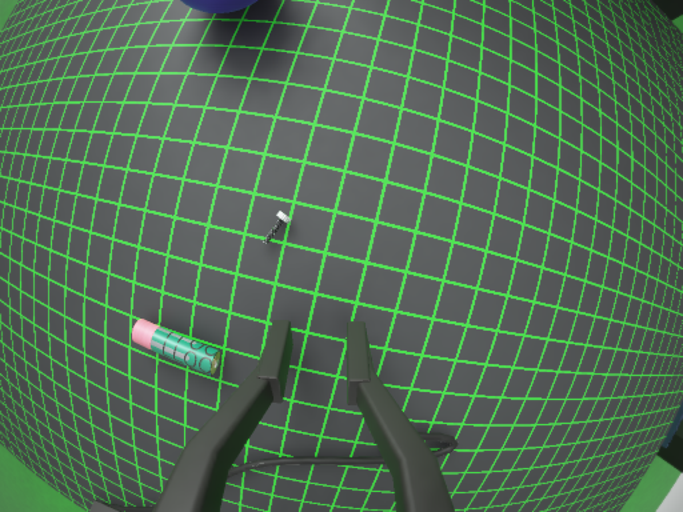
1. What's the depth to the surface at 436,148? Reply in plain English.
Its depth is about 15.0 cm.
2. camera to the battery at pixel 176,347 distance pls
Reply in plain English.
13.8 cm, roughly.
3. Determine the distance from the battery at pixel 176,347 to the bolt at pixel 276,227. Reply in plain English.
I'd say 8.1 cm.
4. Guess how far the surface at 47,163 is from the lens. Reply in plain English.
14.1 cm.
5. Tell me the distance from the camera to the surface at 551,215. Reply in plain English.
That's 15.4 cm.
6. Roughly how far is the surface at 512,144 from the surface at 436,148 in the actual scene? Reply in plain English.
roughly 4.9 cm
7. Now find how far the surface at 270,119 is from the surface at 442,126. Reply in plain English.
Roughly 9.1 cm in a straight line.
